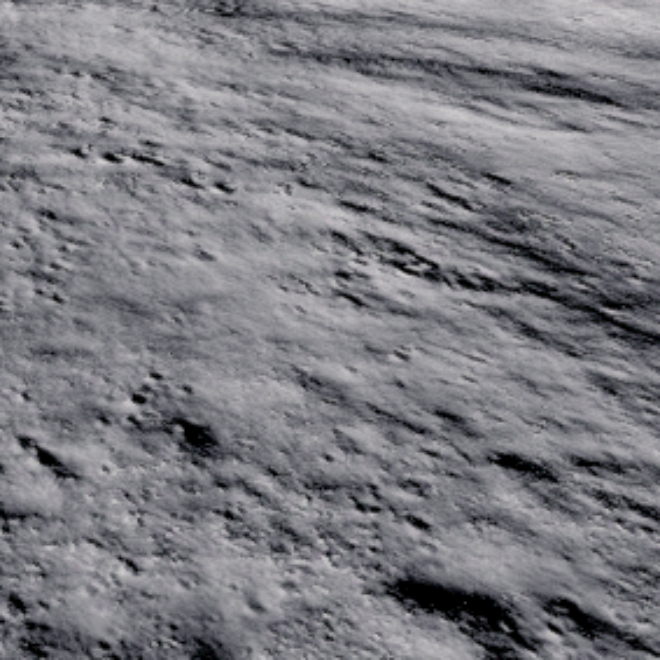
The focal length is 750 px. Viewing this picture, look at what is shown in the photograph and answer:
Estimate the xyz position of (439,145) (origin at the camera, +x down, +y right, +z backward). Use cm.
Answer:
(-642, 384, -2638)

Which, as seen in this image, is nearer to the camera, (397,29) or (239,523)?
(239,523)

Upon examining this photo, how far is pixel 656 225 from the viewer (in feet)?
69.0

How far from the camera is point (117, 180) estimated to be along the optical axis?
20847 mm

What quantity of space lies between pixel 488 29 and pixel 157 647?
52862 millimetres

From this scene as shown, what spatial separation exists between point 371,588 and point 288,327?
21.4ft

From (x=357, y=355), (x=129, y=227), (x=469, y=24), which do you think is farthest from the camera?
(x=469, y=24)

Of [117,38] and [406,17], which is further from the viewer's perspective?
[406,17]

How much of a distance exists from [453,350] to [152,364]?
5558 mm

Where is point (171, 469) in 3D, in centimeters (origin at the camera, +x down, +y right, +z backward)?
(200, -226, -1056)

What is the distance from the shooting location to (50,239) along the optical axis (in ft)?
56.3

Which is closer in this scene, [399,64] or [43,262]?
[43,262]

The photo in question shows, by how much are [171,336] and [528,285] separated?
812 cm

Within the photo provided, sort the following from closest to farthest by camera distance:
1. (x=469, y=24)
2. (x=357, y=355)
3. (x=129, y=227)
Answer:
(x=357, y=355)
(x=129, y=227)
(x=469, y=24)

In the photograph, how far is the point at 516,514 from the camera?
10220mm

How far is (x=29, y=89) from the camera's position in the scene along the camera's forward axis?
28.8 meters

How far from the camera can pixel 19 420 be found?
11327 mm

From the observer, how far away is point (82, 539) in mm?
9270

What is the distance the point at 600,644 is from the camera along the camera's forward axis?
8.36 meters

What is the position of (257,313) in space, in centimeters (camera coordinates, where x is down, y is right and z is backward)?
(-30, -143, -1484)

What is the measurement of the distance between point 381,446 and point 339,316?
4214mm

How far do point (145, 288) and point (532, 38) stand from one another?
143 ft

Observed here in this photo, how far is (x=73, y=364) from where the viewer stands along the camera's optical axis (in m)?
12.8
